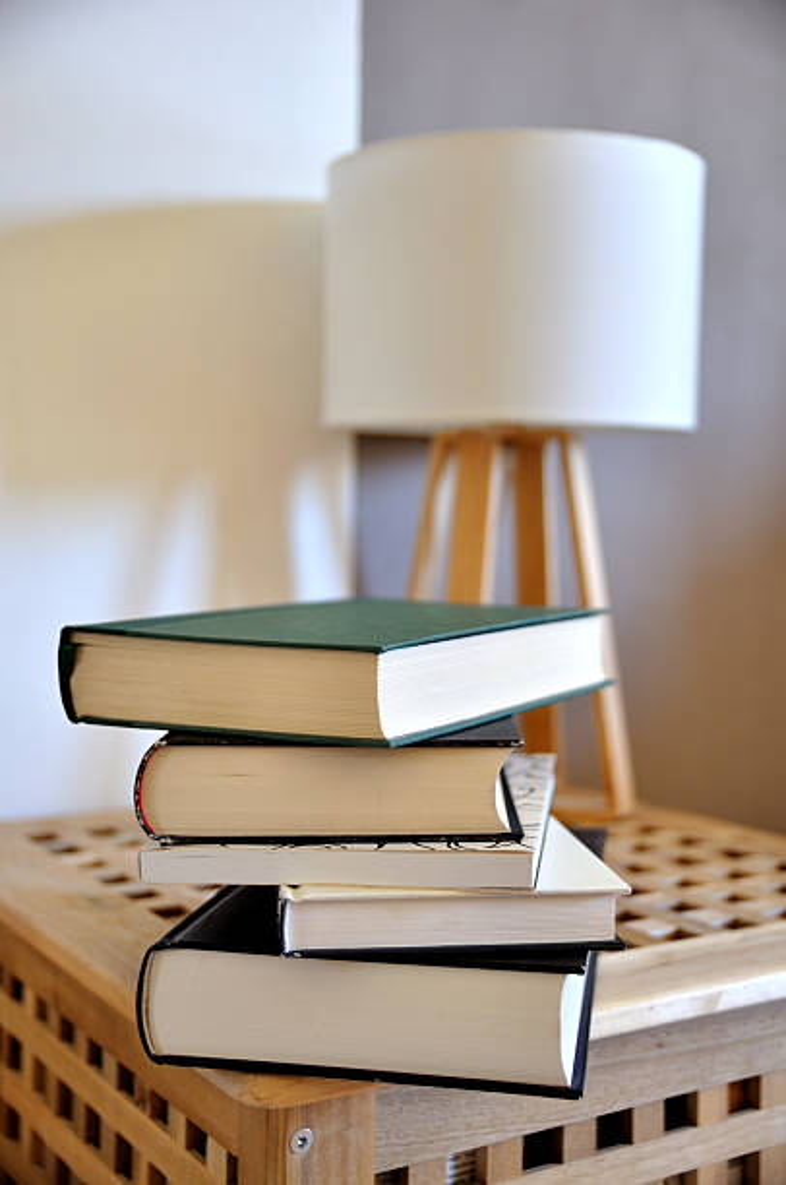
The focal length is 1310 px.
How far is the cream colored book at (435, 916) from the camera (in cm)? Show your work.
Edge pixels: (280, 892), (626, 883)
Real size: about 16.0 cm
Size in the image = sqrt((626 - 280)^2 + (892 - 883)^2) = 346 px
Depth = focal length * real size / size in the image = 1310 * 16.0 / 346 = 60.6 cm
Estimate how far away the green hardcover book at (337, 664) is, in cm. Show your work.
Edge pixels: (58, 650), (612, 681)
Real size: about 27.1 cm
Size in the image = sqrt((612 - 58)^2 + (681 - 650)^2) = 555 px
Depth = focal length * real size / size in the image = 1310 * 27.1 / 555 = 64.0 cm
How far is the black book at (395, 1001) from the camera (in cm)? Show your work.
Edge pixels: (139, 970), (590, 1007)
Real size: about 20.9 cm
Size in the image = sqrt((590 - 139)^2 + (1007 - 970)^2) = 453 px
Depth = focal length * real size / size in the image = 1310 * 20.9 / 453 = 60.4 cm
